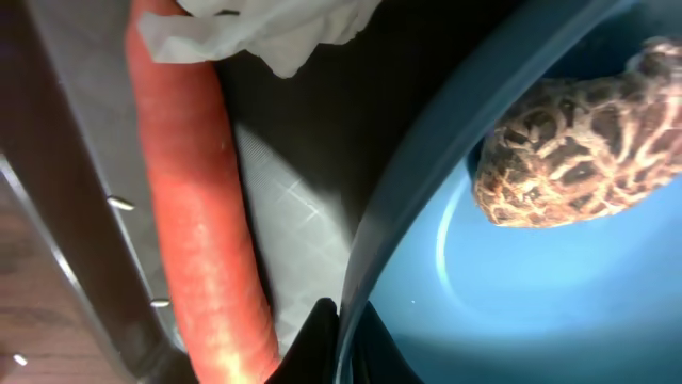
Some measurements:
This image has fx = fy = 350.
What's the distance to the spot at pixel (58, 40) from the camera position, in m? Digits only.
0.082

Looking at this photo, what's the depth of the spot at pixel (336, 260), in m? Digits only.
0.131

The spot at pixel (276, 29) is less than 0.1 meters from camera, true?
Yes

